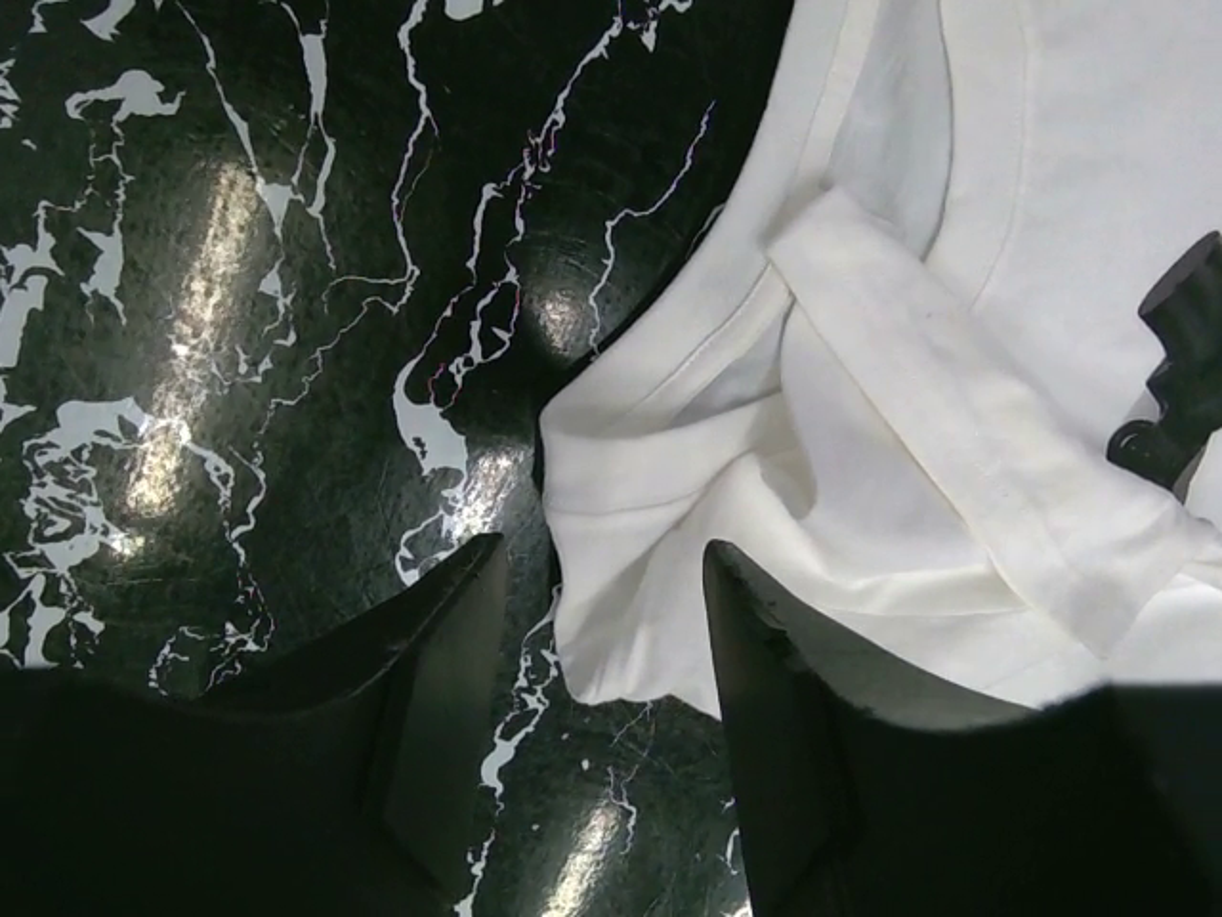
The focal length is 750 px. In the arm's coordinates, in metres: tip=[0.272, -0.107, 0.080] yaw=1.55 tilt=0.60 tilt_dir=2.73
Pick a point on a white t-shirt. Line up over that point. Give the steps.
White t-shirt: at (875, 390)
Where the gripper would land: (552, 471)
Error right in the picture ≈ 0.092 m
Error up in the picture ≈ 0.020 m
Picture right, in the arm's axes = (cos(yaw), sin(yaw)) = (cos(1.55), sin(1.55)) = (0.021, 1.000)
Picture up, in the arm's axes = (-sin(yaw), cos(yaw)) = (-1.000, 0.021)
Move = error right * picture right + error up * picture up = 0.092 * (0.021, 1.000) + 0.020 * (-1.000, 0.021) = (-0.018, 0.092) m
Target = tip + move = (0.272, -0.107) + (-0.018, 0.092) = (0.254, -0.015) m
Length of the move = sqrt((-0.018)^2 + 0.092^2) = 0.094 m
Lined up to begin with (within 0.02 m)? 0.094 >= 0.02, so no
